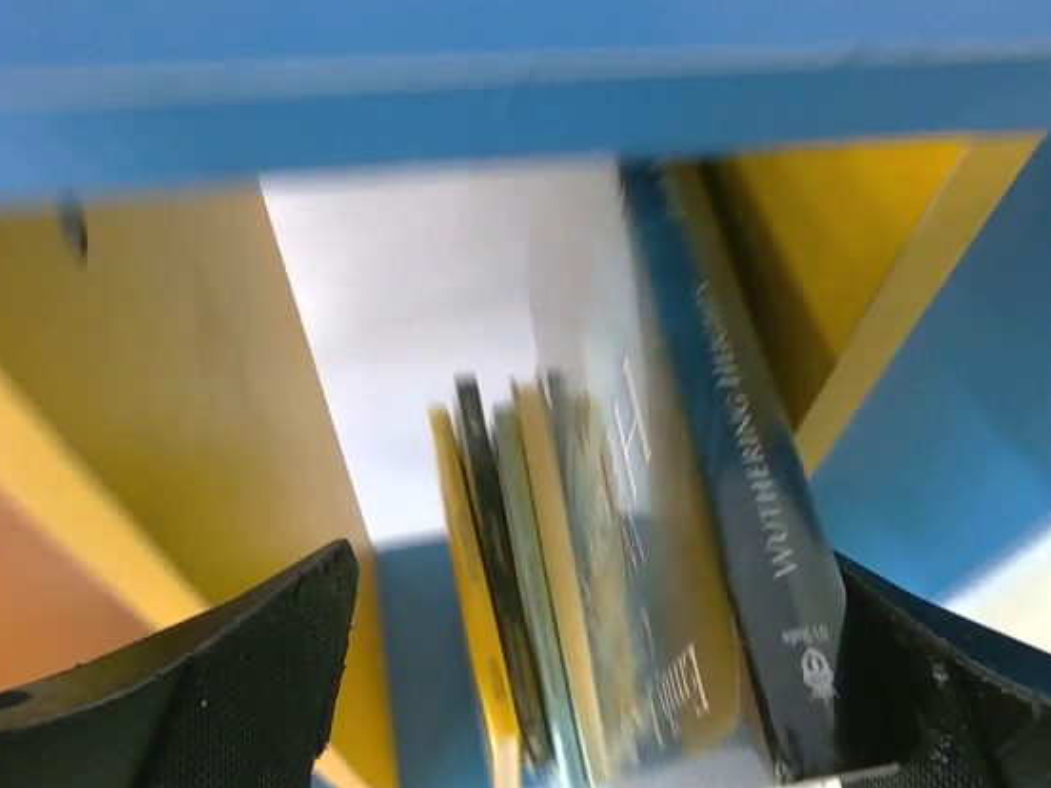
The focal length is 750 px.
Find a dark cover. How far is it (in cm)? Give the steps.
Position in the image: (469, 412)
Opposite edges: (463, 378), (541, 770)
Size in the image = √((541 - 463)² + (770 - 378)²) = 400 px
Physical size ≈ 22.1 cm
Depth = focal length · physical size / size in the image = 750 · 22.1 / 400 = 41.4 cm
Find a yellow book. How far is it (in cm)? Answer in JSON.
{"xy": [482, 634], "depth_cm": 37.7}
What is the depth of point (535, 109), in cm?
8.4
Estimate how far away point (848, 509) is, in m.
0.383
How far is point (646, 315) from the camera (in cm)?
14.5
